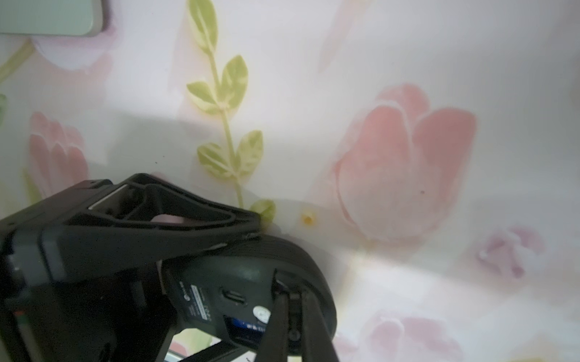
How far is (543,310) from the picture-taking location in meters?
0.111

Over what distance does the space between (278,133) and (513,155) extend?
9.8 centimetres

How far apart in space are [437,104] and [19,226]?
168 mm

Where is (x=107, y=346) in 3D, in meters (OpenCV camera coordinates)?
(-0.086, 0.073, 0.120)

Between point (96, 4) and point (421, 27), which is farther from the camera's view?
point (96, 4)

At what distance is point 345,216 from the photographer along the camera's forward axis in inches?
4.83

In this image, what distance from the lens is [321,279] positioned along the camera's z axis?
110 mm

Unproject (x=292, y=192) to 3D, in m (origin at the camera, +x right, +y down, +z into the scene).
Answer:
(0.001, 0.005, 0.127)

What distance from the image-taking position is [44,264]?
3.58 inches

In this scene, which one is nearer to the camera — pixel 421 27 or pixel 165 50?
pixel 421 27

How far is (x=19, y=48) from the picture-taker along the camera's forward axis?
15.0 centimetres

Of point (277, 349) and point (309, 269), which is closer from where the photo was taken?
point (277, 349)

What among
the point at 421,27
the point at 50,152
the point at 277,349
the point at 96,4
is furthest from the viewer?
the point at 50,152

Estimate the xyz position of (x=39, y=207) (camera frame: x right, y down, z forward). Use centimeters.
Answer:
(-11.0, 1.1, 10.8)

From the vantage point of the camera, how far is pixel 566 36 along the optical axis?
0.264 ft

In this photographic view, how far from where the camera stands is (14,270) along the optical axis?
9.3 centimetres

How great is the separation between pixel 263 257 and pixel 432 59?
101 millimetres

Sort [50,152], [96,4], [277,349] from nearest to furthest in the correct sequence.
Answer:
[277,349], [96,4], [50,152]

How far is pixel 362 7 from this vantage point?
94 mm

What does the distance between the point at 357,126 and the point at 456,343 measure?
4.59 inches

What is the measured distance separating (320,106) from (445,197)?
0.219ft

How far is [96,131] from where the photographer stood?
152 mm

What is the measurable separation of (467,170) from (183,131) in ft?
0.457
